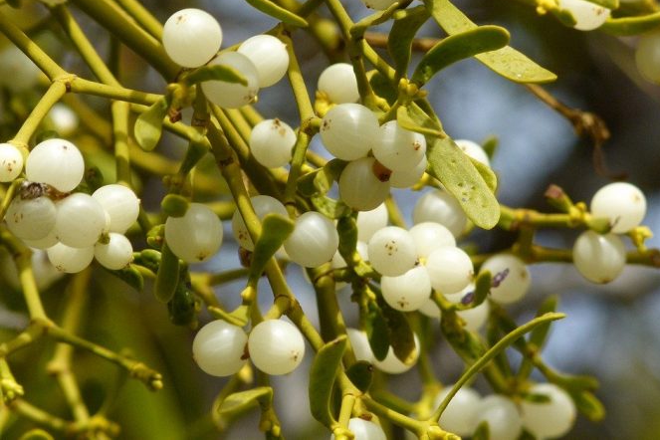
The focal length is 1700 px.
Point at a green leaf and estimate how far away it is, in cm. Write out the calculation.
Position in the image: (493, 58)
Edge pixels: (432, 4), (549, 82)
Size in the image = sqrt((549 - 432)^2 + (82 - 4)^2) = 141 px
Actual size ≈ 2.0 cm
Depth = focal length * actual size / size in the image = 1700 * 2.0 / 141 = 24.1 cm
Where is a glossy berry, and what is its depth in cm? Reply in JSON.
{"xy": [191, 37], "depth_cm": 23.9}
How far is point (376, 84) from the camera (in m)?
0.248
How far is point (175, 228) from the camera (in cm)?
24.2
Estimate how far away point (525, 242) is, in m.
0.305
